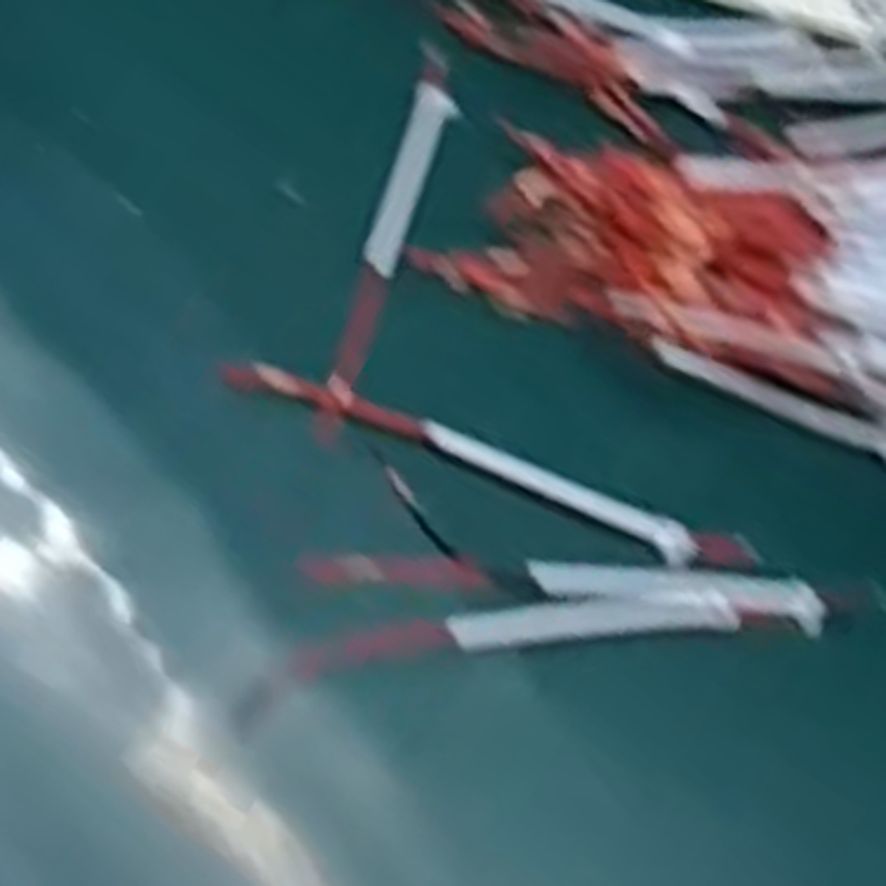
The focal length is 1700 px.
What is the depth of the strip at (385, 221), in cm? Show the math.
Endpoints: (445, 61), (335, 394)
Real size ≈ 10.7 cm
Apparent size = √((445 - 335)² + (394 - 61)²) = 351 px
Distance = focal length × real size / apparent size = 1700 × 10.7 / 351 = 51.8 cm
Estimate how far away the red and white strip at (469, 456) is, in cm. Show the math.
Endpoints: (225, 367), (740, 566)
Real size ≈ 15.3 cm
Apparent size = √((740 - 225)² + (566 - 367)²) = 552 px
Distance = focal length × real size / apparent size = 1700 × 15.3 / 552 = 47.1 cm
